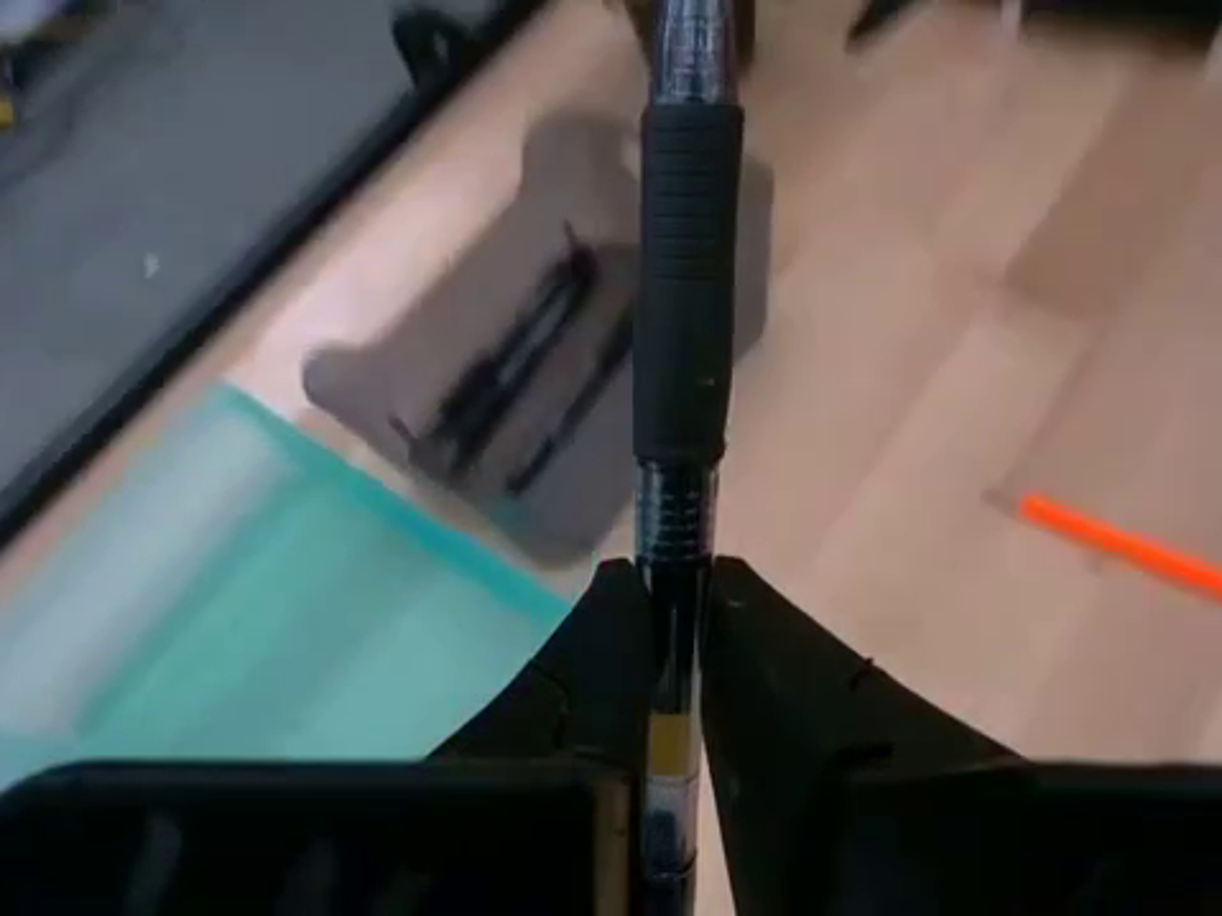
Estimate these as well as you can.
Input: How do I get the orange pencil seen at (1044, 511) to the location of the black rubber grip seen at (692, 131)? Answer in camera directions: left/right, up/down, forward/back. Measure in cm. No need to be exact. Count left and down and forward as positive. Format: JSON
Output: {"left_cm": 18, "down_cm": -5, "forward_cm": -25}
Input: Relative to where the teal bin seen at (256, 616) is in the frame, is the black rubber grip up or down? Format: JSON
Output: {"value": "up"}
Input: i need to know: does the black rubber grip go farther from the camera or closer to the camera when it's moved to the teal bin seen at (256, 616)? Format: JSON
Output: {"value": "farther"}
